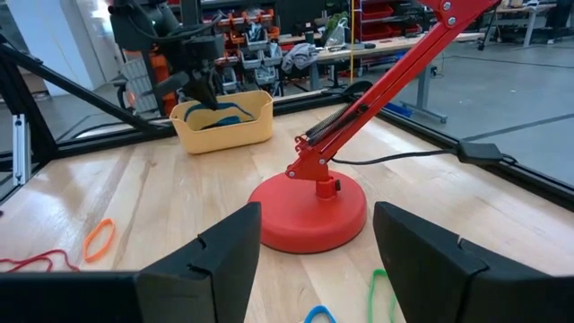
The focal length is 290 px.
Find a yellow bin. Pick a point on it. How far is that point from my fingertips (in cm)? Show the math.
Where the fingertips would meet: at (316, 212), depth ≈ 10.9 cm
Yellow bin: at (247, 133), depth ≈ 57.4 cm
Ahead = object depth − fingertip depth = 57.4 − 10.9 = 46.5 cm
Right of the fingertips ≈ -9.0 cm
Down from the fingertips ≈ -7.6 cm
Straight-line distance = √(ahead² + right² + down²) = √(46.5² + (-9.0)² + (-7.6)²) = 48.0 cm
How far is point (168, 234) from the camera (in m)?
0.362
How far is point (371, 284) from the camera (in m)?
0.262
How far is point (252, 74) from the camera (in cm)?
218.6
